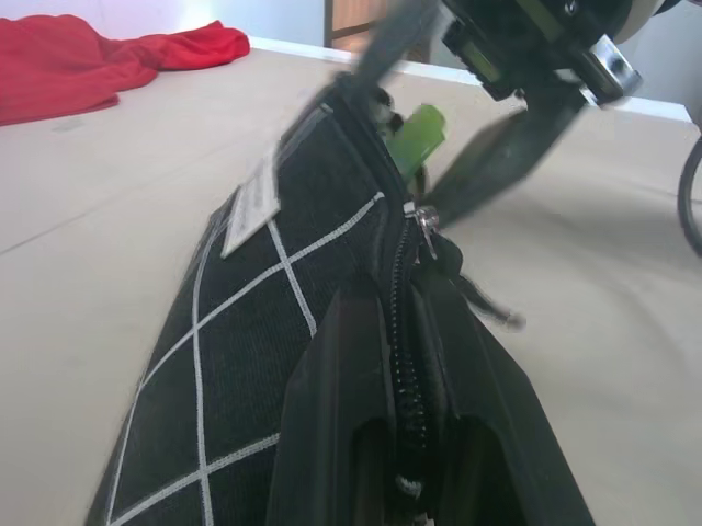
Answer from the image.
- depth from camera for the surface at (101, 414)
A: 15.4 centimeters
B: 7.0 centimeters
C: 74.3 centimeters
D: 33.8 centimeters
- A
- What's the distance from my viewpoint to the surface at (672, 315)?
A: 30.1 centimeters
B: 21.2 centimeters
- B
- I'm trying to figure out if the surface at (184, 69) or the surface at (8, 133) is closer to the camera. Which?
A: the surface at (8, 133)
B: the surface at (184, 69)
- A
